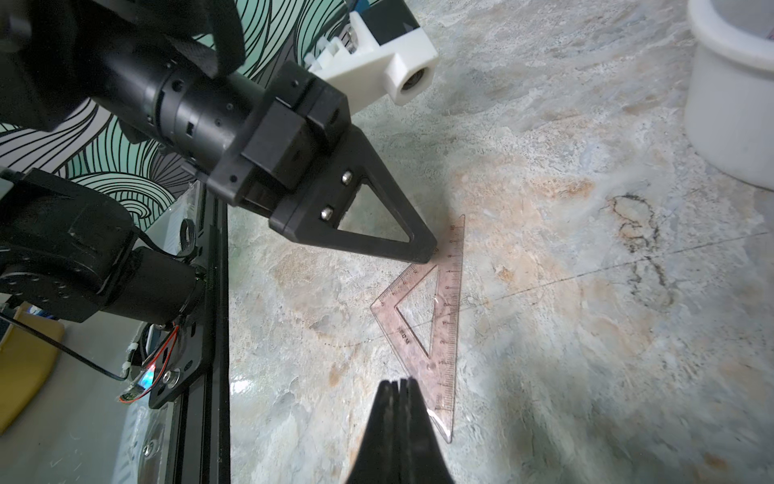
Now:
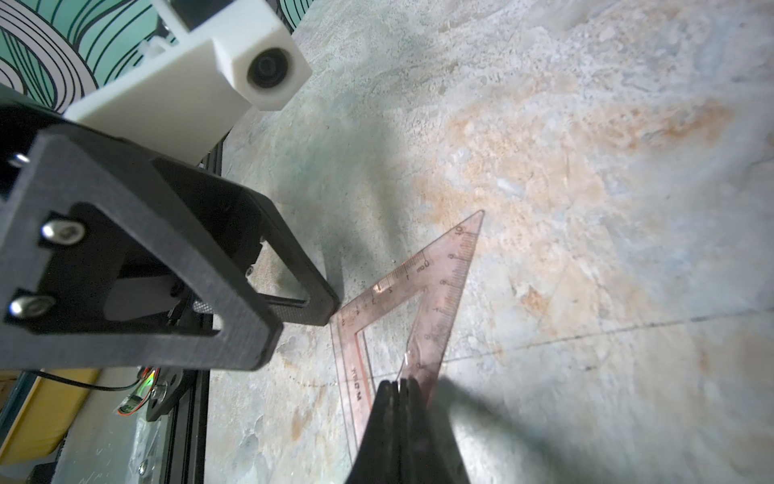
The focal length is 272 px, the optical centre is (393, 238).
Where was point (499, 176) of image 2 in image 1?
[484, 207]
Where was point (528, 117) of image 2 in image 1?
[500, 176]
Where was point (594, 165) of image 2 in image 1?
[535, 205]
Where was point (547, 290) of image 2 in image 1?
[512, 268]
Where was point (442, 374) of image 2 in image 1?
[451, 320]
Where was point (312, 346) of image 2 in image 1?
[346, 319]
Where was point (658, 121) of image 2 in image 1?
[564, 186]
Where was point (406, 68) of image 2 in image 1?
[418, 134]
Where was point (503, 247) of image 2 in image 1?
[488, 246]
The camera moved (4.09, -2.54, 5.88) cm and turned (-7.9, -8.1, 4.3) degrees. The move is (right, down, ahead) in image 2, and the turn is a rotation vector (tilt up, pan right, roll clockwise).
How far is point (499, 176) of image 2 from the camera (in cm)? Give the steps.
Match in image 1: (484, 207)
Lens distortion: small
With the camera's turn undone = (484, 207) rotated by (7.9, 8.1, -4.3) degrees = (528, 156)
Disparity in x = 528 - 499 = 29 px
Pixels from centre = 528 - 393 = 135 px
Depth = (focal length * move right - pixels from centre * move ahead) / disparity = (272 * 4.09 - 135 * 5.88) / 29 = (1112.48 - 793.8) / 29 = 318.68 / 29 = 11.0 cm
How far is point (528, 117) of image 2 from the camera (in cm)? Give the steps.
Match in image 1: (500, 176)
Lens distortion: small
With the camera's turn undone = (500, 176) rotated by (7.9, 8.1, -4.3) degrees = (547, 118)
Disparity in x = 547 - 528 = 19 px
Pixels from centre = 547 - 393 = 154 px
Depth = (focal length * move right - pixels from centre * move ahead) / disparity = (272 * 4.09 - 154 * 5.88) / 19 = (1112.48 - 905.52) / 19 = 206.96 / 19 = 10.9 cm
